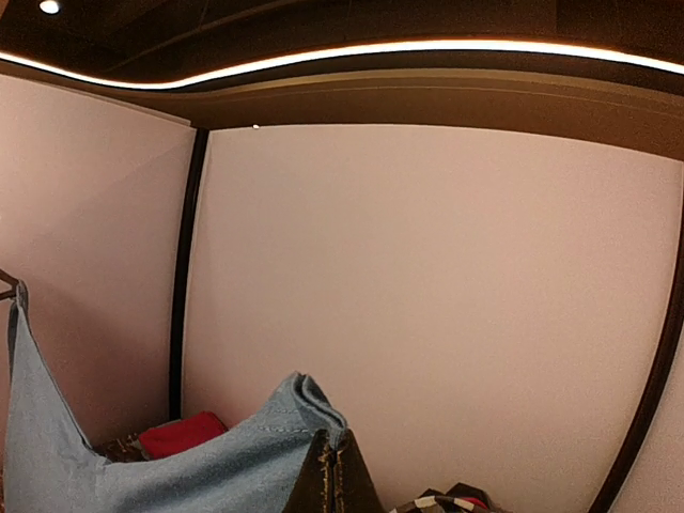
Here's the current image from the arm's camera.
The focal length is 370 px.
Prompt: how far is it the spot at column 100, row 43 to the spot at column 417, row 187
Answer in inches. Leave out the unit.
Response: 151.2

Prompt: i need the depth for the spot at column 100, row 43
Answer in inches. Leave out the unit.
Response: 108.8

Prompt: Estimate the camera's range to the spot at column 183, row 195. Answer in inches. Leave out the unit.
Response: 40.5

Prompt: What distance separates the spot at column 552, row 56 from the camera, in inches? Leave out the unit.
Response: 71.6

